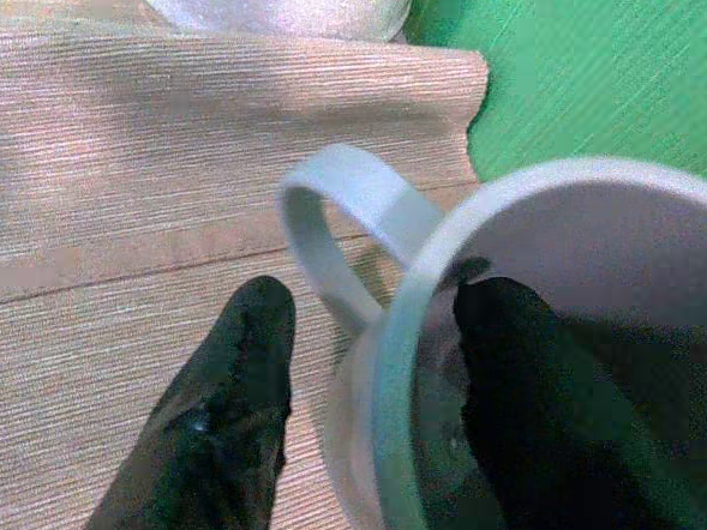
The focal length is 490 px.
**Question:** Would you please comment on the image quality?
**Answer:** The image is grainy and somewhat soft, with the gripper fingers looking very dark.

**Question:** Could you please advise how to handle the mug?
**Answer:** Grip it gently and keep it upright.

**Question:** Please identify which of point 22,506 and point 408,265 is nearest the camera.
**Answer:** Going with point 408,265.

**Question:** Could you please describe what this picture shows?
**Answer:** Two dark gripper fingers are positioned around the rim of a pale mug, which sits on a beige, finely ribbed surface beside a bright green area.

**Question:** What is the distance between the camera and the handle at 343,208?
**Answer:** The depth is 0.088 m.

